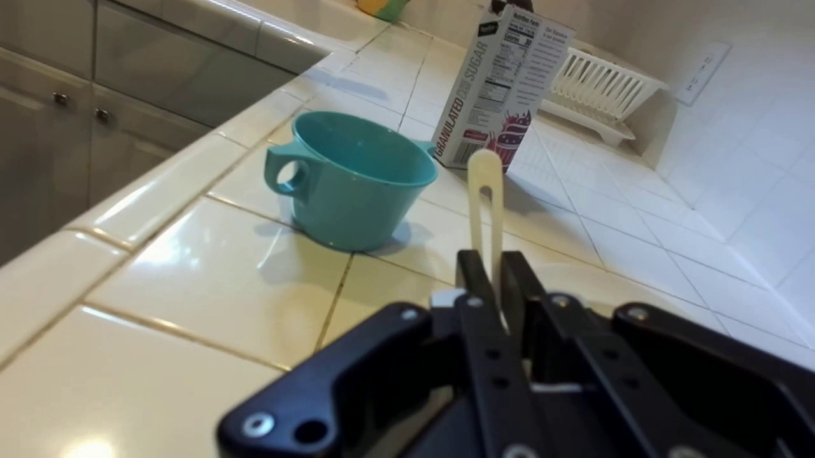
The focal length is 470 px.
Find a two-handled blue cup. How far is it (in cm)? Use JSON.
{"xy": [360, 183], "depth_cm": 26.0}
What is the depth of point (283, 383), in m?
0.095
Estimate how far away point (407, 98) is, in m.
0.669
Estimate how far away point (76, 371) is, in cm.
17.5
